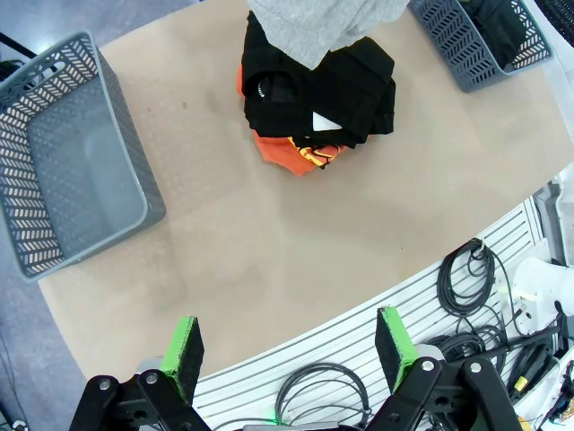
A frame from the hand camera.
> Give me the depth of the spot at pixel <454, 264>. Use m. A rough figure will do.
0.67
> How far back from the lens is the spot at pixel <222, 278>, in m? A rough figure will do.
0.48
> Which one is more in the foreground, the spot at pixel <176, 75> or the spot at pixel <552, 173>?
spot at pixel <176, 75>
